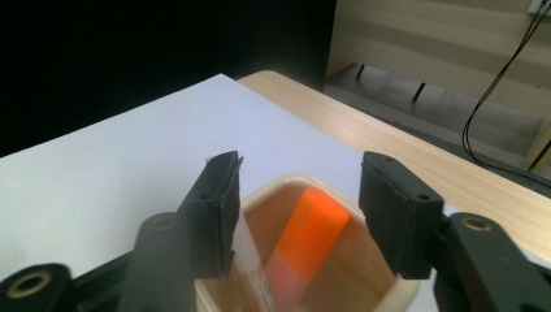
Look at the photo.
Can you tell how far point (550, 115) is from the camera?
Approximately 104.9 cm.

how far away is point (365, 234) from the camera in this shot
Approximately 13.1 cm.

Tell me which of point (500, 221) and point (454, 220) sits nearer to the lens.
Point (454, 220).

